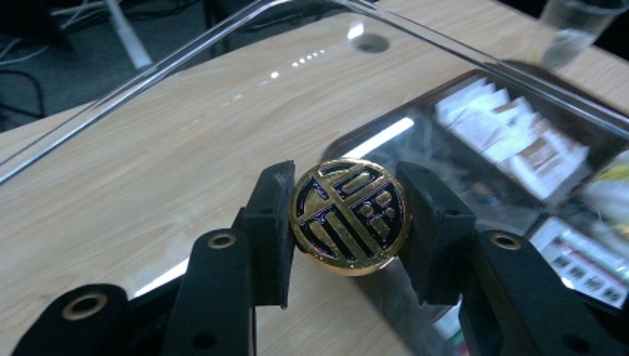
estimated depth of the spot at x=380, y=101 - 36 cm
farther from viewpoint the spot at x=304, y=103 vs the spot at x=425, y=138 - the spot at x=304, y=103
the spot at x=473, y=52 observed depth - 42 cm
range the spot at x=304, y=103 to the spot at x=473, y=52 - 24 cm
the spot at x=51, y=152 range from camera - 31 cm
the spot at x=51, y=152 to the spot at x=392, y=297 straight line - 34 cm
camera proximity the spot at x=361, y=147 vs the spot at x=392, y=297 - the spot at x=392, y=297
